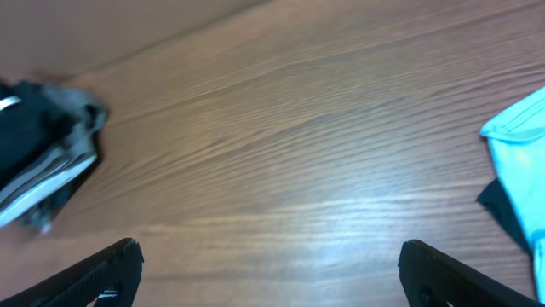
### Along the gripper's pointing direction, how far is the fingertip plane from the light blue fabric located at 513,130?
Roughly 207 millimetres ahead of the tips.

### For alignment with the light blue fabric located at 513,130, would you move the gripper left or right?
Right for the light blue fabric located at 513,130.

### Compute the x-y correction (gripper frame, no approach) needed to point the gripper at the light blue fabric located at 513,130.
Go 261 millimetres right and 30 millimetres down.

